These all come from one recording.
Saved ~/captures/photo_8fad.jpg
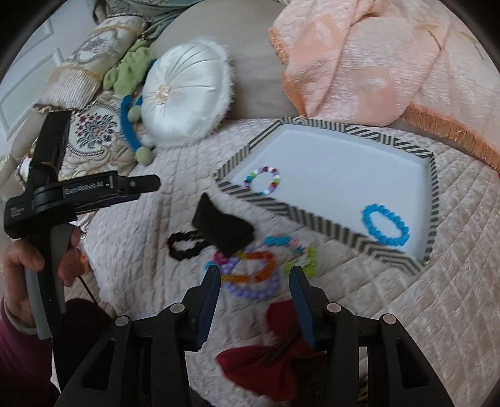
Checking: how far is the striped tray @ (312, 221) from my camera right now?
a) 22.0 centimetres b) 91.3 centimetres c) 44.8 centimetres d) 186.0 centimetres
a
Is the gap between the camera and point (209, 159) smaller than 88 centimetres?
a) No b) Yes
b
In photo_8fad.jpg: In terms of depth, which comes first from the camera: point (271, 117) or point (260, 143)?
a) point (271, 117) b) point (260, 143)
b
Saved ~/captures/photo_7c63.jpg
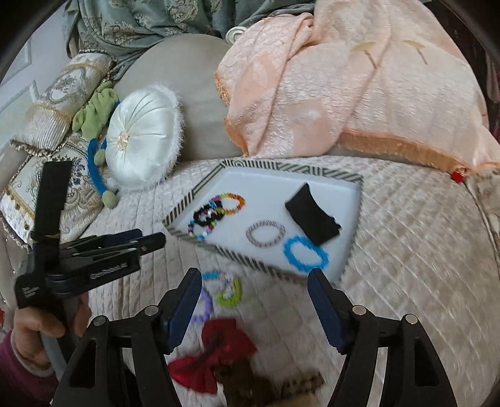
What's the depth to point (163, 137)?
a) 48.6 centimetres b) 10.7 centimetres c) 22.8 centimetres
a
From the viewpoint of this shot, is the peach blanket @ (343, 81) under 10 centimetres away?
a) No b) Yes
a
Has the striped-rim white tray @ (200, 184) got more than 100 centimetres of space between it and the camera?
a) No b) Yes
a
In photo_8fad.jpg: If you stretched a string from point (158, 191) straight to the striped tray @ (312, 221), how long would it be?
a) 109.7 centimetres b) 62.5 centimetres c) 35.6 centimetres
c
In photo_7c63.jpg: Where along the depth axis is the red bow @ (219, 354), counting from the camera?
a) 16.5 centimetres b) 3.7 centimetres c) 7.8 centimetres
a
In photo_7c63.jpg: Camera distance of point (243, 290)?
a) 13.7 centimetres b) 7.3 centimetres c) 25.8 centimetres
c
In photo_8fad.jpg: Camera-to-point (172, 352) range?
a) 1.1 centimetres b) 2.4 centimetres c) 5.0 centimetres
c
